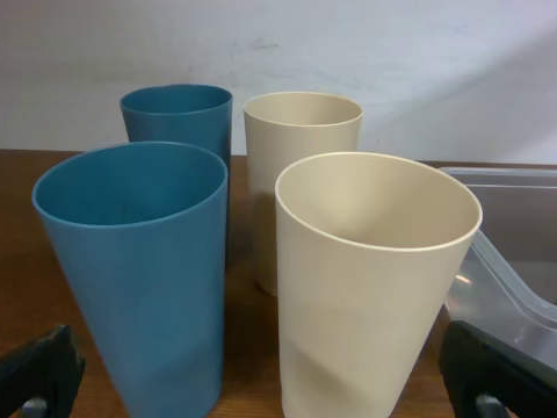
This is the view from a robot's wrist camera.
Compared with the jaws, the blue cup @ (130,201) is off to the left.
Compared with the jaws, the container @ (516,296) is off to the right.
The depth of the container @ (516,296) is 22 cm.
The fingertips would draw even with the blue cup @ (130,201) after a forward move of 14 cm.
